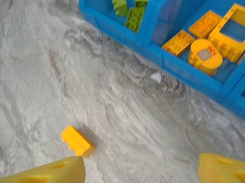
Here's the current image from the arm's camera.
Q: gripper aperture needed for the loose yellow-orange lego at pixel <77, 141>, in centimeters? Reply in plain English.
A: The loose yellow-orange lego at pixel <77, 141> has a width of 2.5 cm.
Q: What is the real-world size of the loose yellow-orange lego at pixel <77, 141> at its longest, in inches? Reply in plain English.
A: At full length, the loose yellow-orange lego at pixel <77, 141> measures close to 2.2 in.
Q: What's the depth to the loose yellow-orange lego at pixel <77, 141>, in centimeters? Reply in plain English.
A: Seen from the camera, the loose yellow-orange lego at pixel <77, 141> lies at a depth of 27.0 cm.
